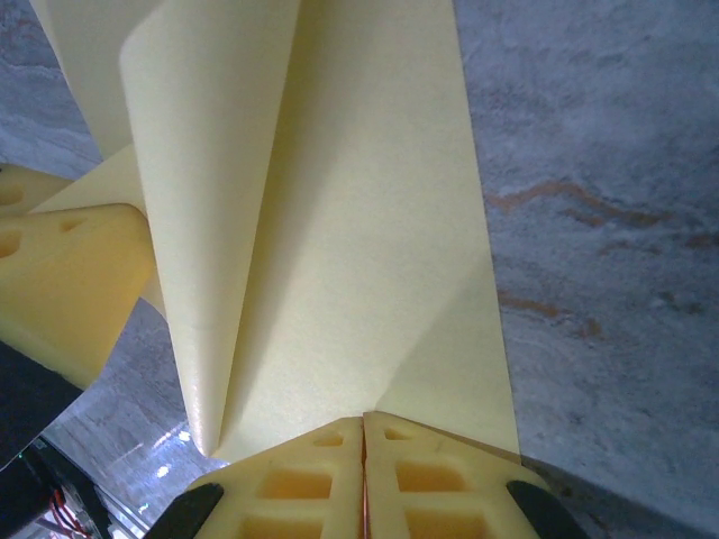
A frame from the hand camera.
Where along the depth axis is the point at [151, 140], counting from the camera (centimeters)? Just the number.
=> 7.0
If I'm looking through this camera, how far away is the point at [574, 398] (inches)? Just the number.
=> 2.5
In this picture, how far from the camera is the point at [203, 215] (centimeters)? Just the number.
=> 7.5
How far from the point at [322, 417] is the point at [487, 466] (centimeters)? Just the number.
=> 4.5
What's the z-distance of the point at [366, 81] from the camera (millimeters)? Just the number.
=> 61
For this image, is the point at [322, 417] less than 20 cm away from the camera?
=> Yes.
